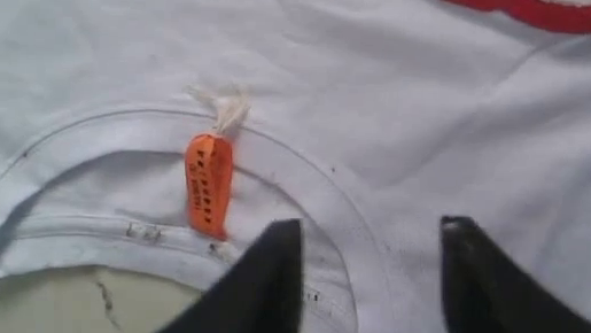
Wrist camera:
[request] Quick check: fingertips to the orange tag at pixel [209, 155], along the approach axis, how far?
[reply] approximately 4.4 in
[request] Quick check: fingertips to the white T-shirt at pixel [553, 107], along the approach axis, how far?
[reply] approximately 4.6 in
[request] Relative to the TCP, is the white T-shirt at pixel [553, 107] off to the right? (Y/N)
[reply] Y
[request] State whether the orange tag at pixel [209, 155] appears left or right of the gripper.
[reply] left
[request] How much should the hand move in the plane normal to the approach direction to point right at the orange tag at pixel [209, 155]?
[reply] 2.6 in left, 1.1 in down
